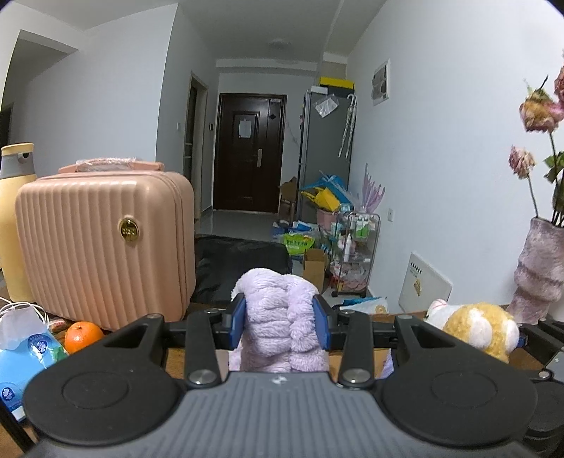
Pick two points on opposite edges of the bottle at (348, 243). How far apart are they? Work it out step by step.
Real span: about 22.5 cm
Edges: (345, 262), (350, 233)
Span in pixels = sqrt((350 - 345)^2 + (262 - 233)^2) = 29 px
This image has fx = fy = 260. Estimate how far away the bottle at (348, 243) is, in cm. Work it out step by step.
Depth = focal length * real span / span in pixels = 260 * 22.5 / 29 = 201.7 cm
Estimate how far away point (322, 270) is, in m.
2.005
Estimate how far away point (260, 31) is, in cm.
268.9
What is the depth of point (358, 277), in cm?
199.1
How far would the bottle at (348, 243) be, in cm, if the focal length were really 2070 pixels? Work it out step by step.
Depth = focal length * real span / span in pixels = 2070 * 22.5 / 29 = 1606.0 cm
